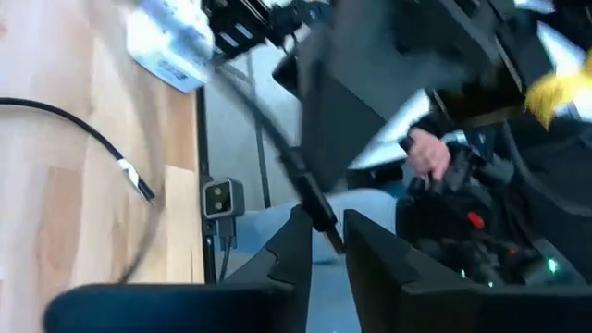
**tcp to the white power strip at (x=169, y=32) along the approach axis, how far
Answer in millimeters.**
290mm ahead.

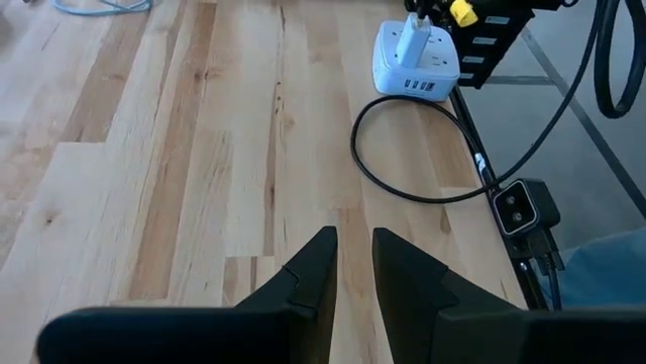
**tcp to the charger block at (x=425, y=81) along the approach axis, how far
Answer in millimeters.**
321mm ahead.

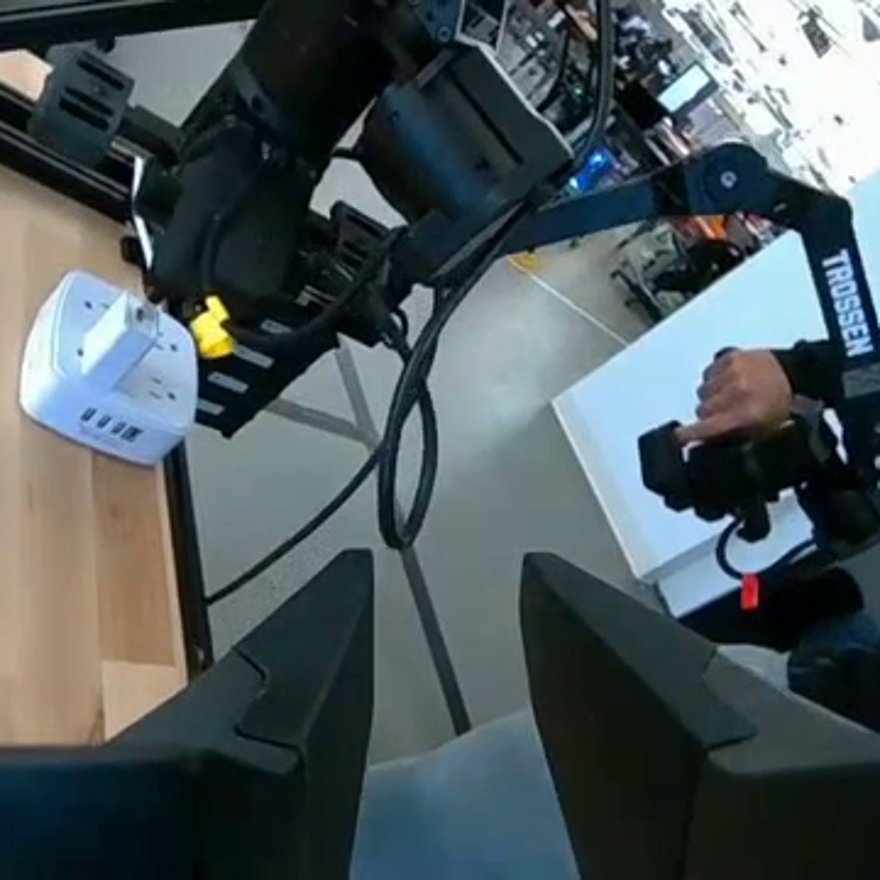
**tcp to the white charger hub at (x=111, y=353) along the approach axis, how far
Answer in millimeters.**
347mm ahead.

